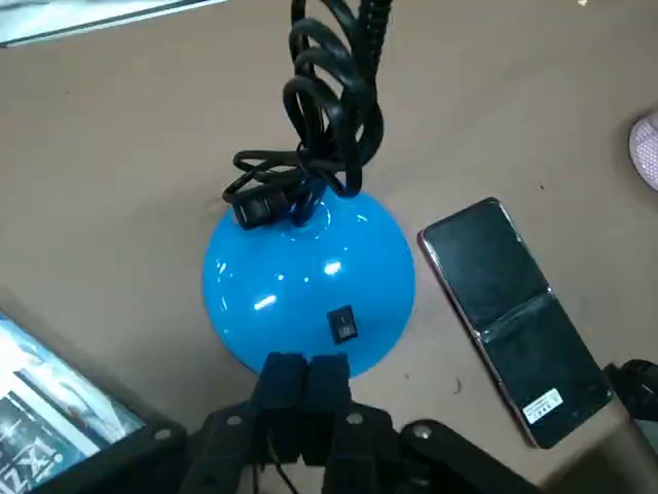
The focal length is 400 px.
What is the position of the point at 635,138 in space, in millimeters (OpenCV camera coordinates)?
(267, -99, 347)

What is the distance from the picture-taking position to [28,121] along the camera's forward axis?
0.256 metres

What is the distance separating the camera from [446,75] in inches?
13.04

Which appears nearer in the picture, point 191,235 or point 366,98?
point 366,98

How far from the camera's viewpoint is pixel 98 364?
0.230 meters

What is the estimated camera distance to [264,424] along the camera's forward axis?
0.345 ft

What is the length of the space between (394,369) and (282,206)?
0.443ft

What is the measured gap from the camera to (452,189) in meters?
0.306

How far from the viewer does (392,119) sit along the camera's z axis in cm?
31.1

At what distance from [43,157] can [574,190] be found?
394mm

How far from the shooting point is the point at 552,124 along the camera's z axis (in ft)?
1.118

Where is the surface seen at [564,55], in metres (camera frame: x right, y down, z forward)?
(0.215, -0.181, 0.363)

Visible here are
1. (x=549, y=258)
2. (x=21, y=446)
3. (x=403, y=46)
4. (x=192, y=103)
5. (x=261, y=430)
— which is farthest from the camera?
(x=403, y=46)

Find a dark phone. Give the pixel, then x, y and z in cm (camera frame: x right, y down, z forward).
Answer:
(514, 320), at (13.0, 4.9, 28.1)

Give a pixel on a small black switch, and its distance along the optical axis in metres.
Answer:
(341, 325), 0.228 metres

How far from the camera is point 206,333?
246 millimetres

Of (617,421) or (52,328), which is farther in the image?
(617,421)

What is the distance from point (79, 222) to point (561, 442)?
1.157 feet

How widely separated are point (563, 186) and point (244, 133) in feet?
0.854
